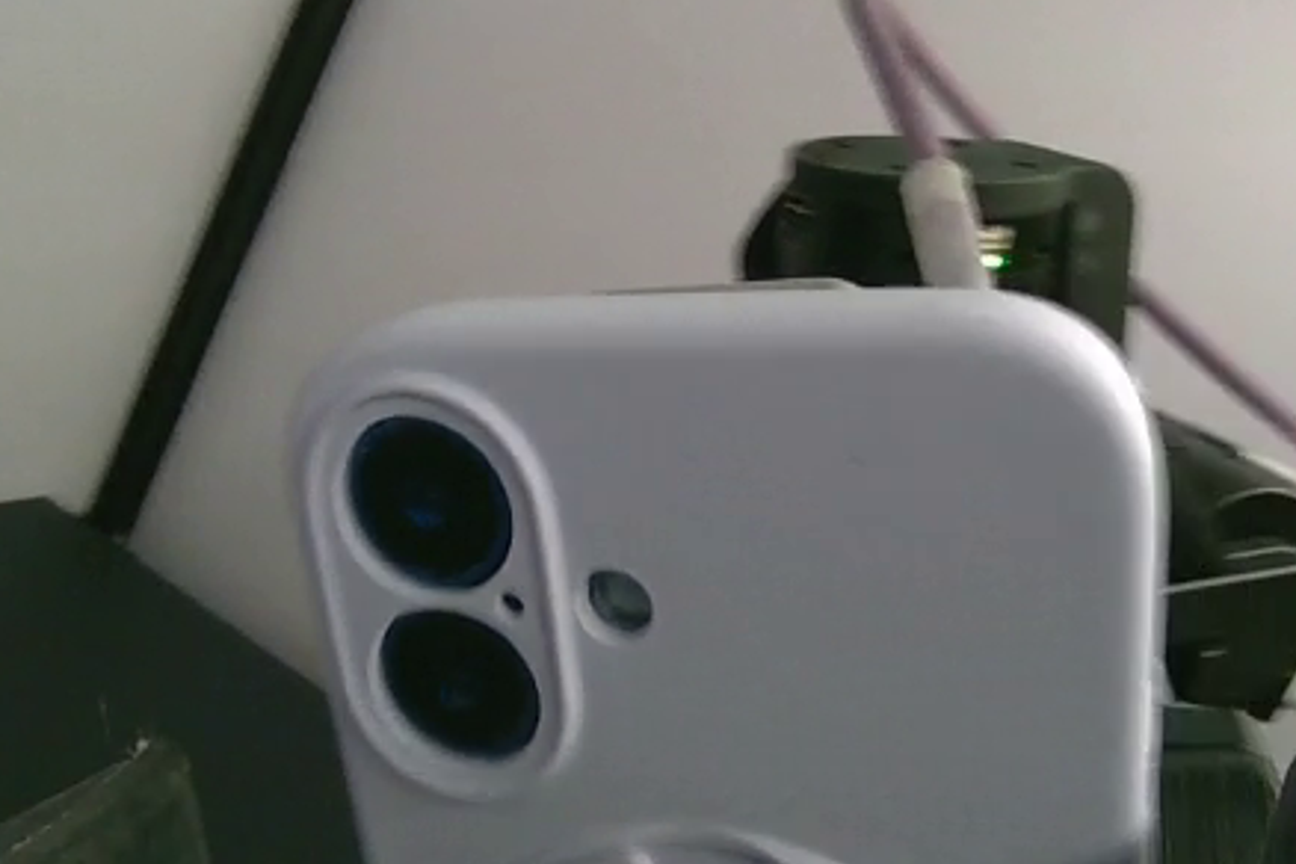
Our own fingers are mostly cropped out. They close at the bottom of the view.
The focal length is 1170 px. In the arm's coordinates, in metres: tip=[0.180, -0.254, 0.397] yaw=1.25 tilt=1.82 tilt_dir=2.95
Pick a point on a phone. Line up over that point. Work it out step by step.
Phone: at (741, 605)
Where the gripper would land: (735, 828)
Error right in the picture ≈ -0.008 m
Error up in the picture ≈ -0.001 m
Picture right, in the arm's axes = (cos(yaw), sin(yaw)) = (cos(1.25), sin(1.25)) = (0.315, 0.949)
Picture up, in the arm's axes = (-sin(yaw), cos(yaw)) = (-0.949, 0.315)
Move = error right × picture right + error up × picture up = -0.008 × (0.315, 0.949) + (-0.001) × (-0.949, 0.315) = (-0.002, -0.008) m
Goal = tip + move = (0.180, -0.254) + (-0.002, -0.008) = (0.178, -0.262) m
Length of the move = √((-0.002)² + (-0.008)²) = 0.008 m
Lined up already (within 0.02 m)? 0.008 < 0.02, so yes
